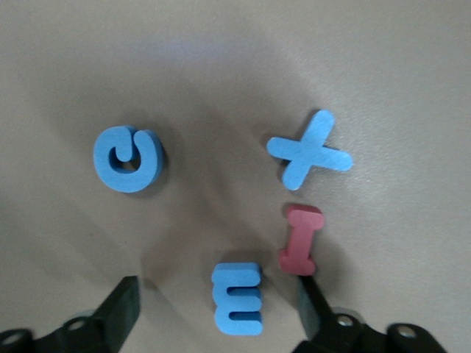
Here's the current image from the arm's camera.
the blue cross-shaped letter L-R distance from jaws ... 4.2cm right
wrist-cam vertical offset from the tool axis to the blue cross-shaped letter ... 7.5cm up
